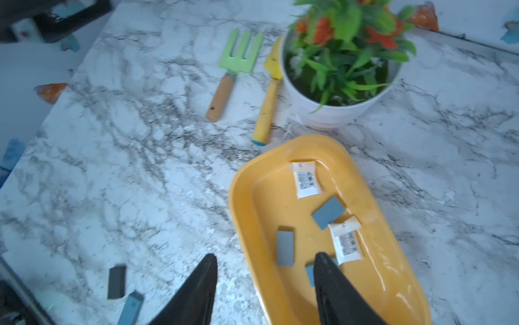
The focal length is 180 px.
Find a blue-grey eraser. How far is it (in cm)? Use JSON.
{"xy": [330, 211], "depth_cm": 26.3}
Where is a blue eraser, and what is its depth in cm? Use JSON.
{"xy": [136, 298], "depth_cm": 29.5}
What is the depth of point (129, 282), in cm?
31.0
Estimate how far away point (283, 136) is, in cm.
30.9
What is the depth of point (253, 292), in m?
0.273
